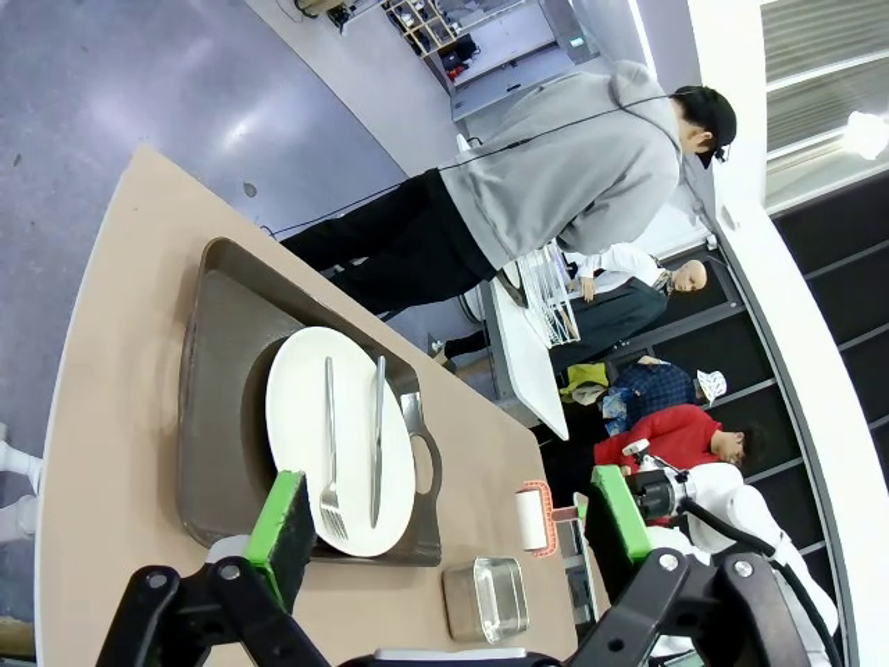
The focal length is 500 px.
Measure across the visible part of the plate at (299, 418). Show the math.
Actual size ≈ 25.0 cm
Opposite edges: (305, 328), (373, 555)
Size in pixels = sqrt((373 - 305)^2 + (555 - 328)^2) = 237 px
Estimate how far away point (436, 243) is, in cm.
118.3
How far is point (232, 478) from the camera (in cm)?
38.9
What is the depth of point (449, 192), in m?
1.144
